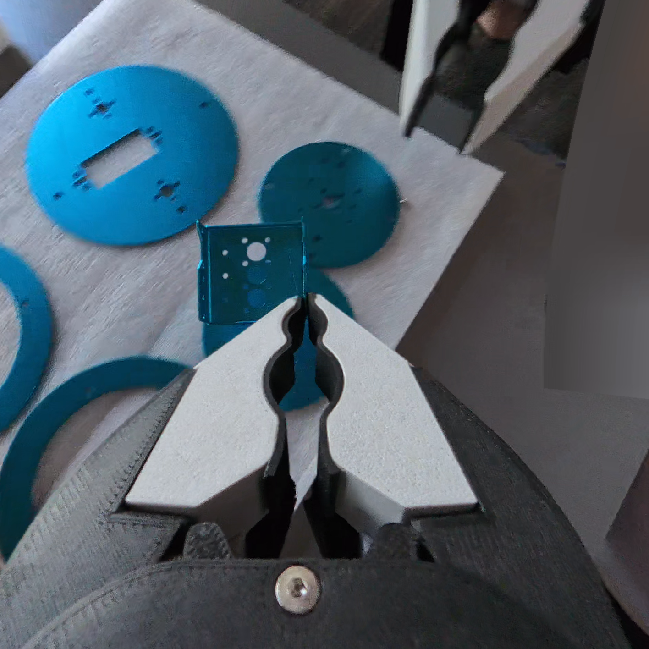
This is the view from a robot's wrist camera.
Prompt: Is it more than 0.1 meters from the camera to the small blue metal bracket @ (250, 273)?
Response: Yep.

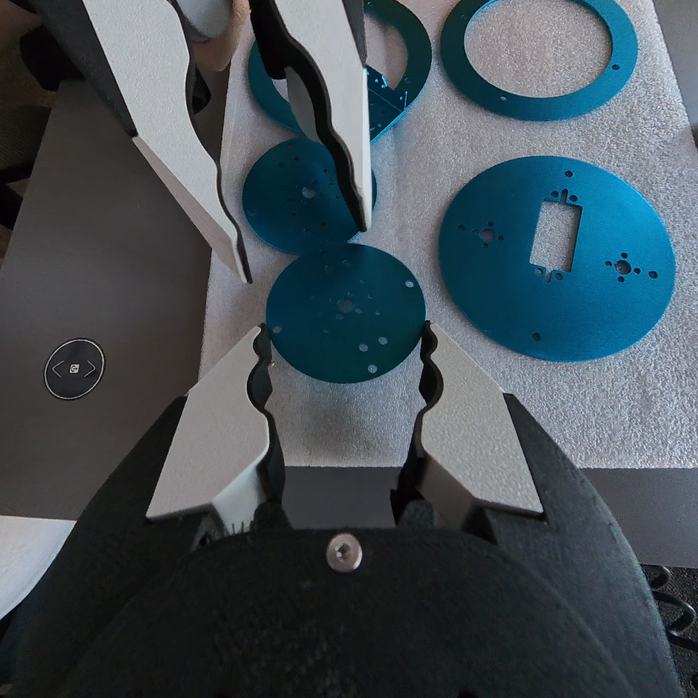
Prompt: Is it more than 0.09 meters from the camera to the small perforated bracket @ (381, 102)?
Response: Yep.

